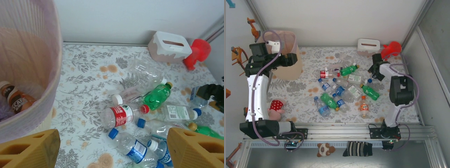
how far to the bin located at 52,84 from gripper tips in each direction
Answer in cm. 6.4 left, then 0.8 up, then 6.3 forward
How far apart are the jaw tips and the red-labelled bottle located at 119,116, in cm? 31.9
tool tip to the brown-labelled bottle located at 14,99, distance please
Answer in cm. 34.9
